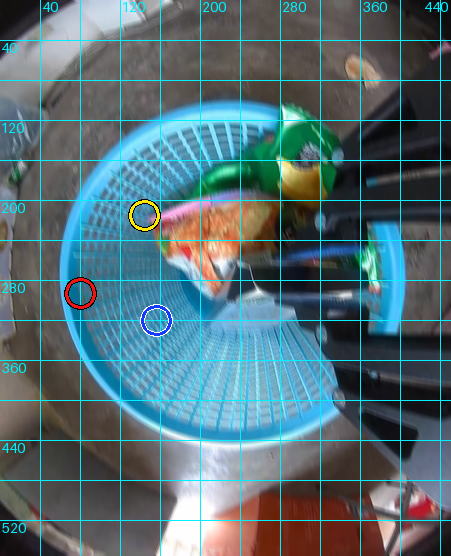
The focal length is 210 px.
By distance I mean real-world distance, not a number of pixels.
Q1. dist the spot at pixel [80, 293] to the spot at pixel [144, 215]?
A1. 9.7 cm

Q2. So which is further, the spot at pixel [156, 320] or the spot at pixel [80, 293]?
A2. the spot at pixel [156, 320]

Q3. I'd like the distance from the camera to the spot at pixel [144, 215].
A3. 19.2 cm

